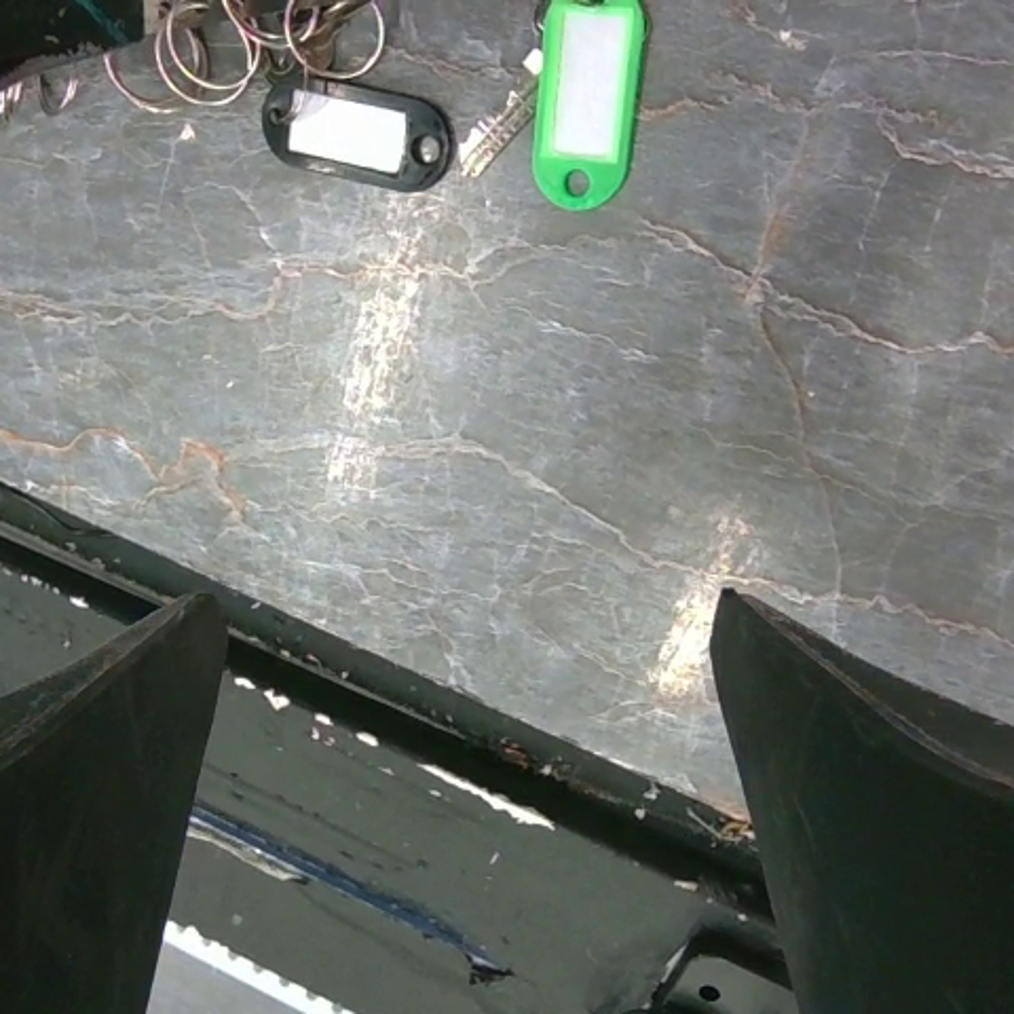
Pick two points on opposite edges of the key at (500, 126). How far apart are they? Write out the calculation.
Physical size ≈ 2.8 cm
Opposite edges: (465, 174), (540, 74)
Apparent size = √((540 − 465)² + (174 − 74)²) = 125 px
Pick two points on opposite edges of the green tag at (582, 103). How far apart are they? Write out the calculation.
Physical size ≈ 2.2 cm
Opposite edges: (539, 99), (636, 108)
Apparent size = √((636 − 539)² + (108 − 99)²) = 97 px
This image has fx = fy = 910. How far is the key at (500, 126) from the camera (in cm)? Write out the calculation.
Depth = focal length × physical size / apparent size = 910 × 2.8 / 125 = 20.4 cm
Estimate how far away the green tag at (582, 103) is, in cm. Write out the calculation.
Depth = focal length × physical size / apparent size = 910 × 2.2 / 97 = 20.6 cm
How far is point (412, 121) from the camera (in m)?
0.218
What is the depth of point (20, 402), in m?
0.280
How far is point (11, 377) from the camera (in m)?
0.278
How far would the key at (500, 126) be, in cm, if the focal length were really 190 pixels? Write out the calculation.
Depth = focal length × physical size / apparent size = 190 × 2.8 / 125 = 4.3 cm
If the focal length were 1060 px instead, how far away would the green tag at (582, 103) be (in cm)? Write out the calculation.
Depth = focal length × physical size / apparent size = 1060 × 2.2 / 97 = 24.0 cm
